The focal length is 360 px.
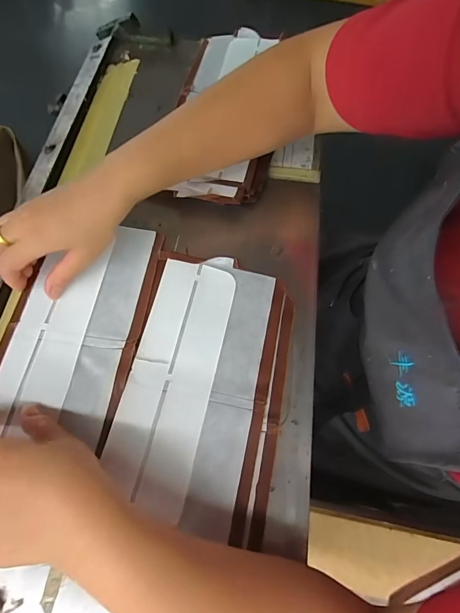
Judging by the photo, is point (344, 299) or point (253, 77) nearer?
point (253, 77)

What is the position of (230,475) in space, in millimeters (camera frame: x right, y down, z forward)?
(1, 128, 280)

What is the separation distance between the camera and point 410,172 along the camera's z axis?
464 mm

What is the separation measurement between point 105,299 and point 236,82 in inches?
8.66

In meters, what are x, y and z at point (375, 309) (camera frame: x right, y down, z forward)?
(0.122, 0.002, 0.297)

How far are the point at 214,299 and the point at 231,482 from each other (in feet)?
0.495

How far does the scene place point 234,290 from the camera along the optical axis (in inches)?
13.16

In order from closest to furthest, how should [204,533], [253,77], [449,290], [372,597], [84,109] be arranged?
[449,290], [204,533], [253,77], [372,597], [84,109]

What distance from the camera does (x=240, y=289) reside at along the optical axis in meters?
0.335

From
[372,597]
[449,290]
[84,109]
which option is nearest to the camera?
[449,290]

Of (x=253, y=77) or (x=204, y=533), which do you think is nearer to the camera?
(x=204, y=533)

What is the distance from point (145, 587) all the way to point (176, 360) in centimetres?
15.3

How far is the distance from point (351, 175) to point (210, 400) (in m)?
0.361

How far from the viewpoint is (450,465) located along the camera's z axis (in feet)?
0.654

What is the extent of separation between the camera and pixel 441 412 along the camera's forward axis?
0.706 feet

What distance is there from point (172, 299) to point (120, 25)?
41.6 centimetres

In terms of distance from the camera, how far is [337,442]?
1.482ft

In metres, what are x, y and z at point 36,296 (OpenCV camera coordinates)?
(-0.174, -0.010, 0.332)

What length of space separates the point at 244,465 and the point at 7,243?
0.262 m

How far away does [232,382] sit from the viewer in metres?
0.304

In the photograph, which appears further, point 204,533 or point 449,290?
point 204,533

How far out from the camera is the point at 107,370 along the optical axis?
0.309 metres

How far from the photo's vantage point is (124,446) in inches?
11.18
